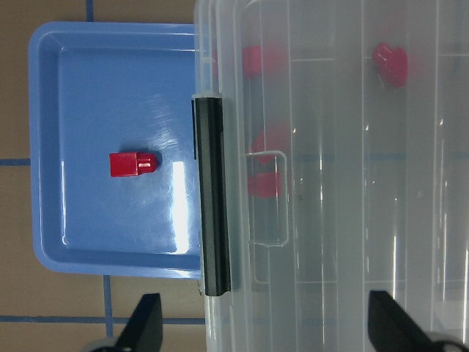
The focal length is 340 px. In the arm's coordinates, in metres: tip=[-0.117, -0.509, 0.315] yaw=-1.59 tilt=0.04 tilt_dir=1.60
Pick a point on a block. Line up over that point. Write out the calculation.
Block: at (131, 164)
Where the gripper would land: (255, 195)
Error right in the picture ≈ -0.162 m
Error up in the picture ≈ 0.045 m
Picture right, in the arm's axes = (cos(yaw), sin(yaw)) = (cos(-1.59), sin(-1.59)) = (-0.019, -1.000)
Picture up, in the arm's axes = (-sin(yaw), cos(yaw)) = (1.000, -0.019)
Move = error right * picture right + error up * picture up = -0.162 * (-0.019, -1.000) + 0.045 * (1.000, -0.019) = (0.048, 0.161) m
Target = tip + move = (-0.117, -0.509) + (0.048, 0.161) = (-0.069, -0.348) m
Length of the move = sqrt(0.048^2 + 0.161^2) = 0.168 m
Lined up before the move (within 0.02 m)? 0.168 >= 0.02, so no
